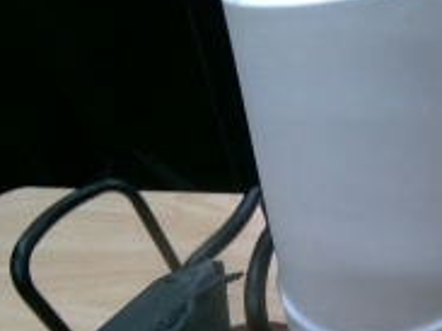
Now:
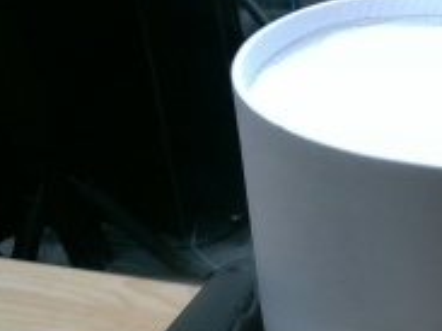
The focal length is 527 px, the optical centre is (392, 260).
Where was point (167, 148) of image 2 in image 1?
[218, 113]
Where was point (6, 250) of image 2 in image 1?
hidden
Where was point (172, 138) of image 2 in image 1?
[222, 104]
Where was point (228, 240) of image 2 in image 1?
hidden
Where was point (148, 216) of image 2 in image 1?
[208, 182]
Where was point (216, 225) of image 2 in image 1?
hidden
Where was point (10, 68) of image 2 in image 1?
[74, 52]
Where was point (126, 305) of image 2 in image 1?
[177, 213]
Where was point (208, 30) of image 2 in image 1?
out of view
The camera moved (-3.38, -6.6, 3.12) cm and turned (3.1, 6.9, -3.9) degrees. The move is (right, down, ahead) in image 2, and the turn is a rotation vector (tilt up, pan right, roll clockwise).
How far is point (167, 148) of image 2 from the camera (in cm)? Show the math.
Same point in image 1: (218, 113)
Lens distortion: small
Corrected for the turn = (218, 113) rotated by (-3.1, -6.9, 3.9) degrees = (158, 123)
Shift in y = 123 − 148 = -25 px
Pixels from centre = 123 − 260 = -137 px
Depth = (focal length × move down − pixels from centre × move ahead) / shift = (527 × (-6.6) − (-137) × 3.12) / (-25) = (-3478.2 − (-427.44)) / (-25) = -3050.76 / (-25) = 122.0 cm
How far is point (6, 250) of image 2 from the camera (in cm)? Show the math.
Same point in image 1: hidden, so can't triangulate
Estimated depth ≈ 133.6 cm
